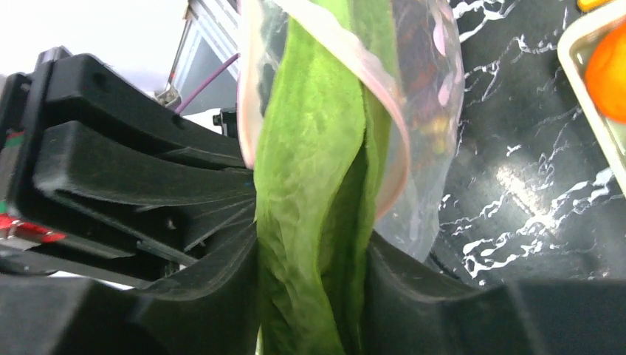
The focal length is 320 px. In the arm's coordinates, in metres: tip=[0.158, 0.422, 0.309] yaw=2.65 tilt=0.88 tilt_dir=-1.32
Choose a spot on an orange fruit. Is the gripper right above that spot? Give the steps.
Orange fruit: at (605, 74)
Going straight down, the gripper lands at: (468, 144)
Error right in the image ~ 0.103 m
Error up in the image ~ 0.071 m
Image right, in the arm's axes = (cos(yaw), sin(yaw)) = (cos(2.65), sin(2.65)) = (-0.882, 0.472)
Image up, in the arm's axes = (-sin(yaw), cos(yaw)) = (-0.472, -0.882)
Move = error right * image right + error up * image up = 0.103 * (-0.882, 0.472) + 0.071 * (-0.472, -0.882) = (-0.124, -0.014) m
Target = tip + move = (0.158, 0.422) + (-0.124, -0.014) = (0.034, 0.408) m
Distance to move = sqrt((-0.124)**2 + (-0.014)**2) = 0.125 m
Lined up (within 0.02 m)? 0.125 >= 0.02, so no
